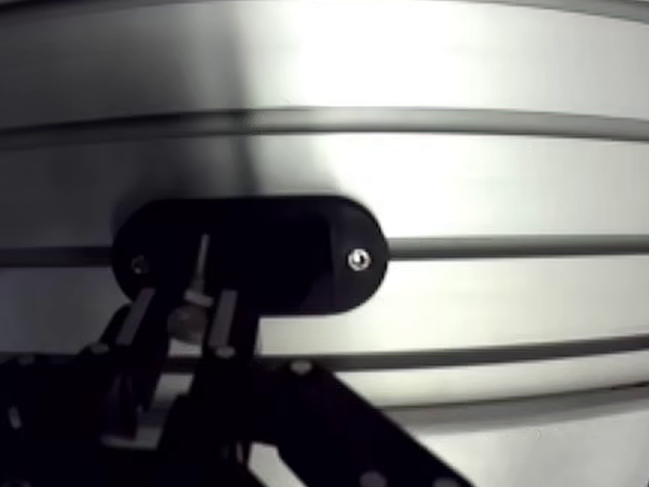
Of pixel column 191, row 325 and pixel column 379, row 240, nearest the camera position is pixel column 191, row 325.
The range from the camera to pixel column 549, row 474 is 25.1 centimeters.
A straight line from pixel column 299, row 170 to pixel column 439, row 42 would be 7.0 centimeters long.
Along the camera's viewing axis, pixel column 439, row 42 is 19.6 centimeters out.
Looking through the camera, pixel column 363, row 209 is about 20.9 centimeters away.
